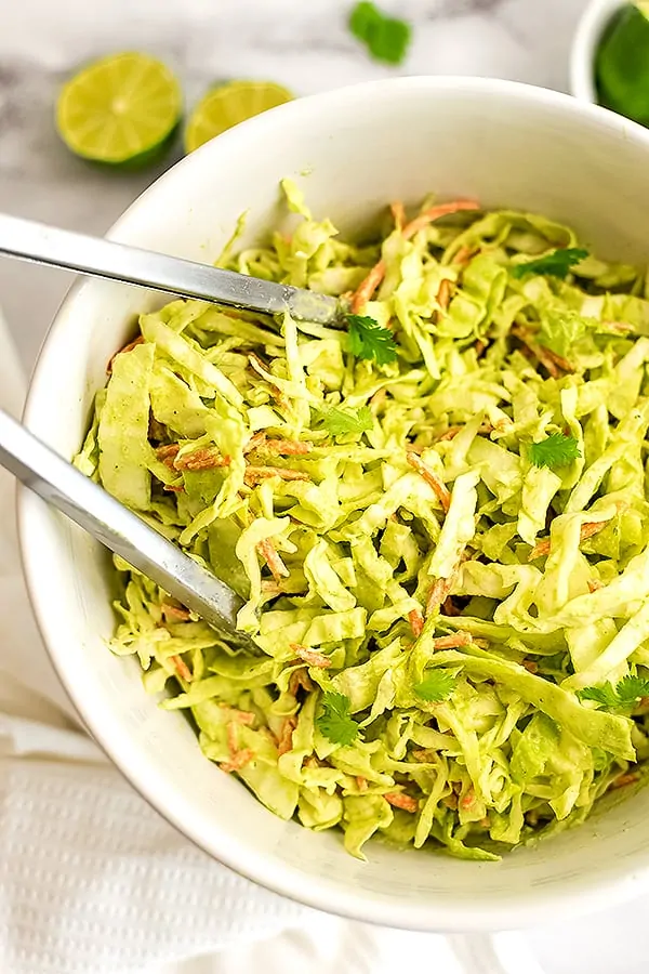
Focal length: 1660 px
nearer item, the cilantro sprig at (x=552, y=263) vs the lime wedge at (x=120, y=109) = cilantro sprig
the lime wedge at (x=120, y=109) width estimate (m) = 0.053
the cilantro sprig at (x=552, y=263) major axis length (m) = 0.027
